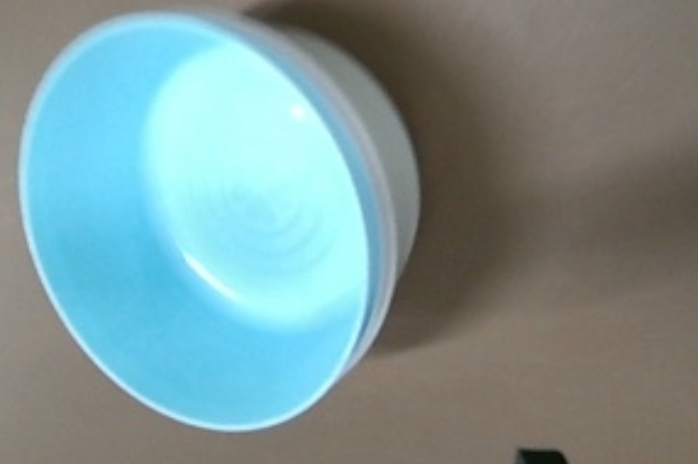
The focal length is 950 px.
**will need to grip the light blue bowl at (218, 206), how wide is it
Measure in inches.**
4.7

